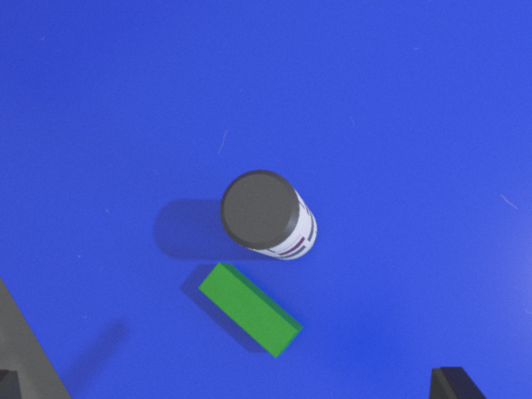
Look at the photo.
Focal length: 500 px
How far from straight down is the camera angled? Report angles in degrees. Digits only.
15
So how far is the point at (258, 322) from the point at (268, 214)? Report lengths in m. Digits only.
0.12
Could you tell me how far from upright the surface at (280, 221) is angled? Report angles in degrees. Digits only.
90
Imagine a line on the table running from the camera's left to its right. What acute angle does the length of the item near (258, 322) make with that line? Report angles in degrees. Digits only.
40
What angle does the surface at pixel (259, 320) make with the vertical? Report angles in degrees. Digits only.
90
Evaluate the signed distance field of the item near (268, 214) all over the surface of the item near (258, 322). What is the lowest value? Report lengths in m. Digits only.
0.03
